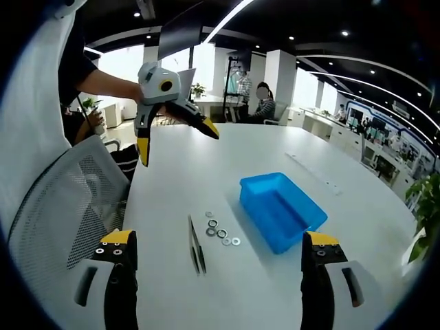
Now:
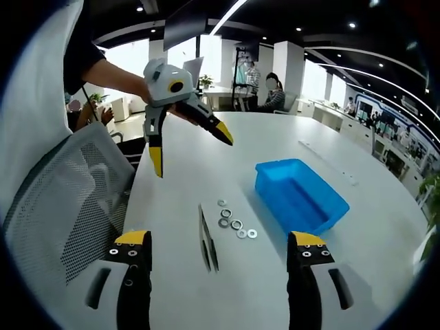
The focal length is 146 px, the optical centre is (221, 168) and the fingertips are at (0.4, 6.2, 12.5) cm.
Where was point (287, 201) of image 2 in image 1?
[268, 212]
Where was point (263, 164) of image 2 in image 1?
[247, 179]
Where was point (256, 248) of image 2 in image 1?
[240, 254]
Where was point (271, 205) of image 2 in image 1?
[254, 216]
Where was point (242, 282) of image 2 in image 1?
[227, 284]
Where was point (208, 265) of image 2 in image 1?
[197, 269]
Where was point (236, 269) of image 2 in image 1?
[222, 273]
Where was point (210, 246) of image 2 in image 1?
[199, 252]
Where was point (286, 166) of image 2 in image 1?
[269, 179]
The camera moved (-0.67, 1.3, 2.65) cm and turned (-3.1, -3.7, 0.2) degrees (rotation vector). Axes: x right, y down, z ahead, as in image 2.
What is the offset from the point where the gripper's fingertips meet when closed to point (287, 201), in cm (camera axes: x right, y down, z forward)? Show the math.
Same point in image 1: (268, 212)
Lens distortion: too large to triangulate
Depth ≈ 19.6 cm
Right of the camera ≈ 9.8 cm
Down from the camera ≈ 4.9 cm
Offset = (right, down, depth) − fingertips = (9.8, 4.9, 19.6) − (0.4, 6.2, 12.5) = (9.4, -1.3, 7.1) cm
If I closed now, would that point be between the fingertips? no
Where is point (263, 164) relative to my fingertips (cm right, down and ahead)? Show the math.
Same point in image 1: (247, 179)
Lens distortion: small
With the camera's turn undone = (247, 179) rotated by (3.1, 3.7, -0.2) degrees = (257, 171)
Disparity in y = 171 − 164 = 7 px, too small to triangulate
Depth ≈ 27.1 cm
Right of the camera ≈ 8.2 cm
Down from the camera ≈ -0.7 cm
Offset = (right, down, depth) − fingertips = (8.2, -0.7, 27.1) − (0.4, 6.2, 12.5) = (7.8, -6.9, 14.6) cm
If I closed now, would that point be between the fingertips? no
